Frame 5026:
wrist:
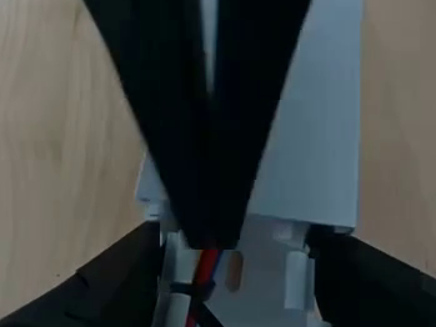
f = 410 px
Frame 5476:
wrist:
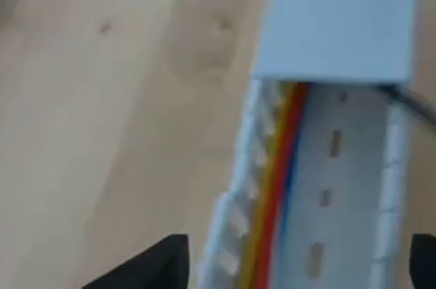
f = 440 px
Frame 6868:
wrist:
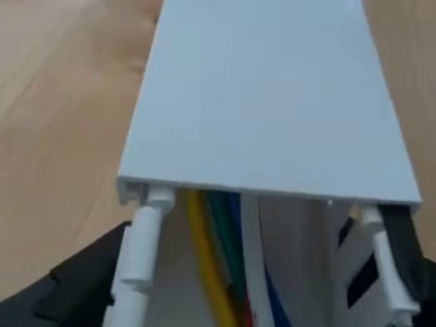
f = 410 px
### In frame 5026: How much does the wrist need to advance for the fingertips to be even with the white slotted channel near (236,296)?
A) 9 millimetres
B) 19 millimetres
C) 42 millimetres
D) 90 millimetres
A

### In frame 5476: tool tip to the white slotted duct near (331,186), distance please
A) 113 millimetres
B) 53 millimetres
B

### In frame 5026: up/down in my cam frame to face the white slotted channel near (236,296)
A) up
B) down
B

